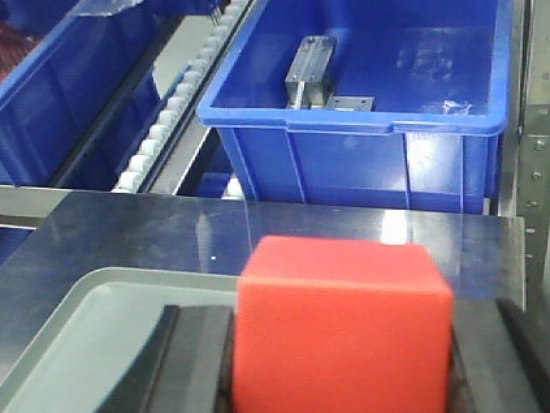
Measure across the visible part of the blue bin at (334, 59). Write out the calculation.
Real size ≈ 34.3 cm
Edges: (228, 53), (509, 70)
Size in the image = √((509 − 228)² + (70 − 53)²) = 282 px
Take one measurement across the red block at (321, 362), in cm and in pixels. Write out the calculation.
Real size ≈ 3.4 cm
Edges: (235, 358), (448, 370)
Size in the image = √((448 − 235)² + (370 − 358)²) = 213 px
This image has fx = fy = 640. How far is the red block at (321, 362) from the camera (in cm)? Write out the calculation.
Depth = focal length × real size / size in the image = 640 × 3.4 / 213 = 10.2 cm
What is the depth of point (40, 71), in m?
0.89
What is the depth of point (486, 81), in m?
0.95
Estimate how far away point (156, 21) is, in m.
1.21
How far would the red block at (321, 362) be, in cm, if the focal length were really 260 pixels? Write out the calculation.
Depth = focal length × real size / size in the image = 260 × 3.4 / 213 = 4.2 cm
